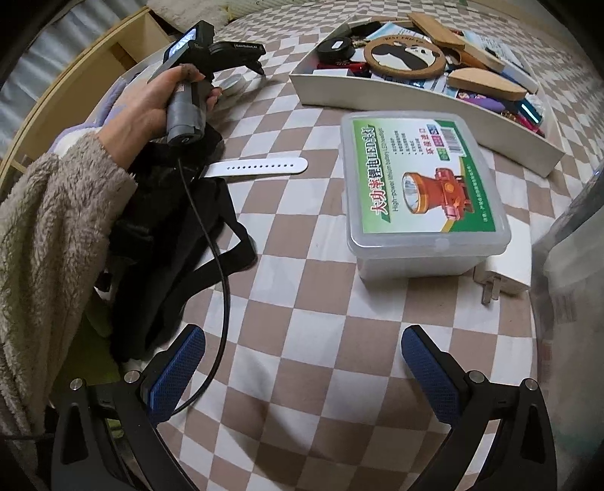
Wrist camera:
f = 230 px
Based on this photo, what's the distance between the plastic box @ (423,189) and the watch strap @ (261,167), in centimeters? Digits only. 17.1
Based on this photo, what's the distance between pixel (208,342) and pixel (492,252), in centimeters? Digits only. 21.4
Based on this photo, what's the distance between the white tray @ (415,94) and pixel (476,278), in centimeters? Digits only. 17.1
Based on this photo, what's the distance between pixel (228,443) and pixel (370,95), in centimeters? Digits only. 35.2
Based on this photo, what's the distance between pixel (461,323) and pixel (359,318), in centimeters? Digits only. 7.5
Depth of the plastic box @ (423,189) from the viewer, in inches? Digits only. 4.0
